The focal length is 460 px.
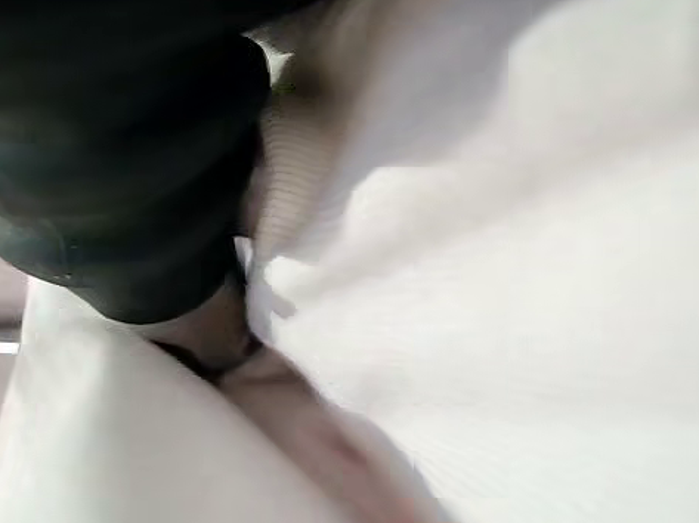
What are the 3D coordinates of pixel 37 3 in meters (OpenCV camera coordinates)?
(-0.043, -0.035, 0.063)

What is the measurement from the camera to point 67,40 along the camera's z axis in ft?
0.22

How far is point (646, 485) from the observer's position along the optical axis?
0.10 m

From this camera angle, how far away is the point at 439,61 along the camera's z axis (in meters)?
0.09

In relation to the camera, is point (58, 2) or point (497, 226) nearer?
point (58, 2)

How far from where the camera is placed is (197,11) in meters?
0.08

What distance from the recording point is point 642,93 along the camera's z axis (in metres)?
0.07

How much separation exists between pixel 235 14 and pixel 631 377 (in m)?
0.09

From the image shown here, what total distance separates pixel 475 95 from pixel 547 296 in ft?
0.12

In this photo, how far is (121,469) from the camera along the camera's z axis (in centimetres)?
9.7

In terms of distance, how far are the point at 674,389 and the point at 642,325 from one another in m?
0.01

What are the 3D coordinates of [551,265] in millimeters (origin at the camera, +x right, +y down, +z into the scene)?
(33, 1, 82)

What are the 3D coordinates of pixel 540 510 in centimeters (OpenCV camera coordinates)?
(3.3, 4.4, 8.2)

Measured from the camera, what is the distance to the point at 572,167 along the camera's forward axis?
3.25 inches

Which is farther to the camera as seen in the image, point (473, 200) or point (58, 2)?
point (473, 200)

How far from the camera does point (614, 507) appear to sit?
3.44 inches

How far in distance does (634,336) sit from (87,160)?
0.314ft

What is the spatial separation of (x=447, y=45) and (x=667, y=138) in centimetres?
3.7

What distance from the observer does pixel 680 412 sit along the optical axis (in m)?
0.08
